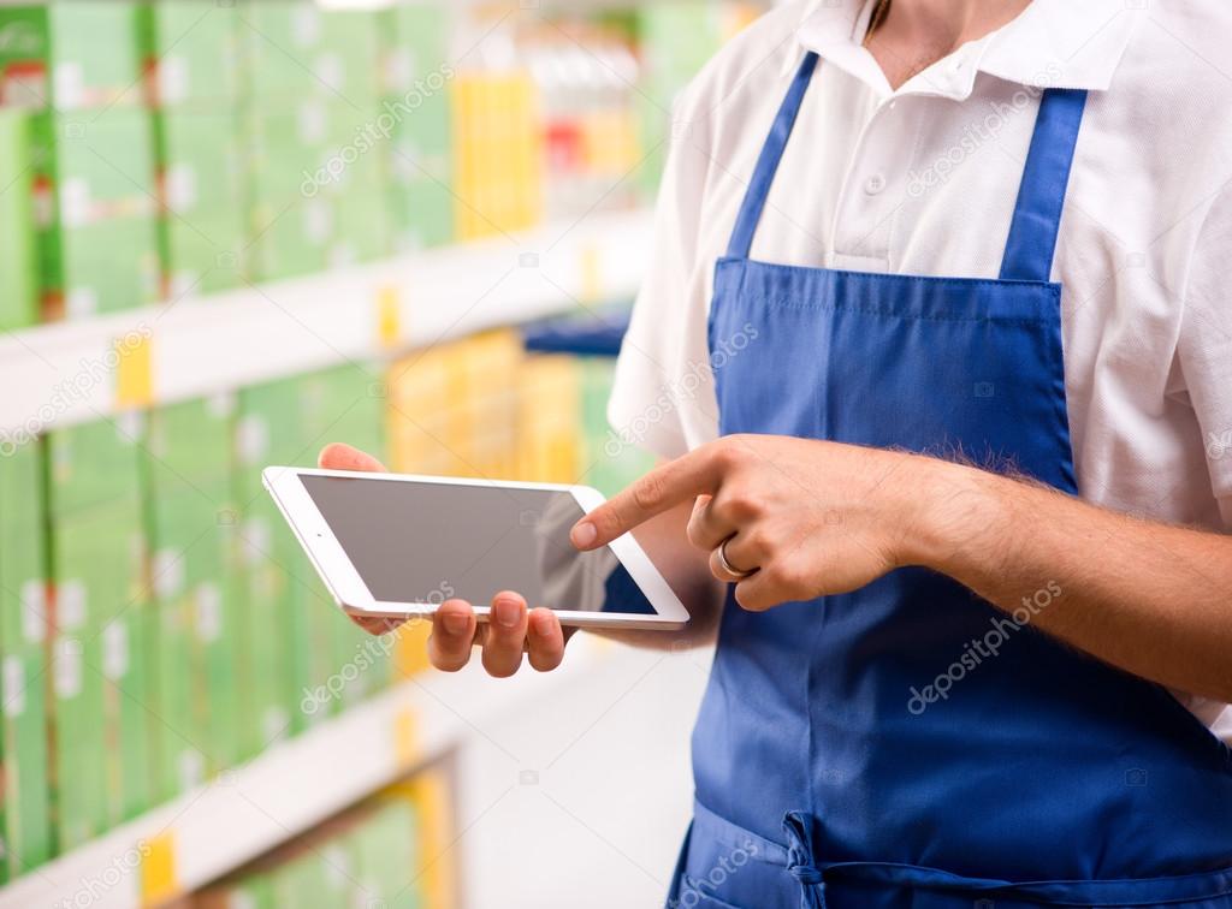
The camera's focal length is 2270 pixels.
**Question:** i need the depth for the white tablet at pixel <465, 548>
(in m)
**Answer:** About 1.25 m from the camera.

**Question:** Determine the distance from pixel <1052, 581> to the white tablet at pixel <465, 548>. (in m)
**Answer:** Straight line: 0.32 m.

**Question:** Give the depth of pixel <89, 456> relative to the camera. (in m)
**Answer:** Around 1.71 m.

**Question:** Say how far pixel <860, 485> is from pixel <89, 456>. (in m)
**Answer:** They're about 0.78 m apart.

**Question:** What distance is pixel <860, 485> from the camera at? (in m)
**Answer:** About 1.12 m from the camera.

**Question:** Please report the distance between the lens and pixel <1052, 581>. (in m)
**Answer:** Estimated at 1.13 m.

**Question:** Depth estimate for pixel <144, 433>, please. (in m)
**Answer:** Looks like 1.76 m.

